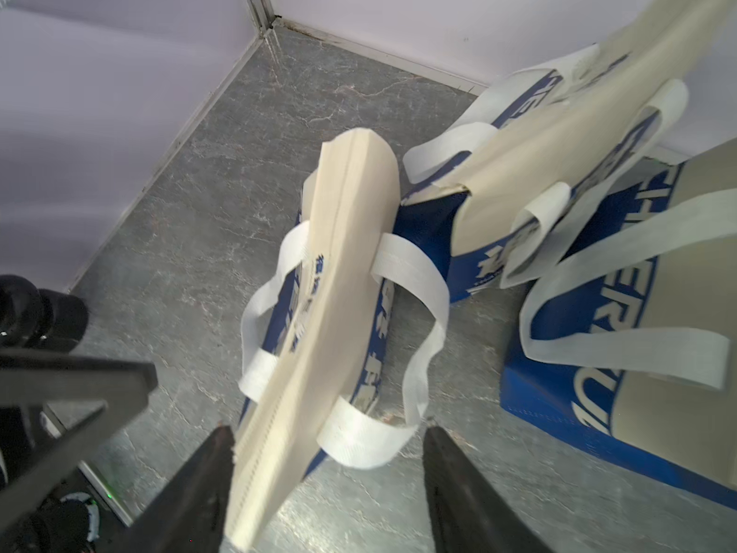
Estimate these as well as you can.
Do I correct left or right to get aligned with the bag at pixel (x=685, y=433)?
Confirmed: right.
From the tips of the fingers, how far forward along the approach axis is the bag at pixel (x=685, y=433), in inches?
That'd be 1.7 inches.
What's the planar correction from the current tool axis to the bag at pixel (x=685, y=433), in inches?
The gripper should go 7.0 inches right and 1.9 inches down.
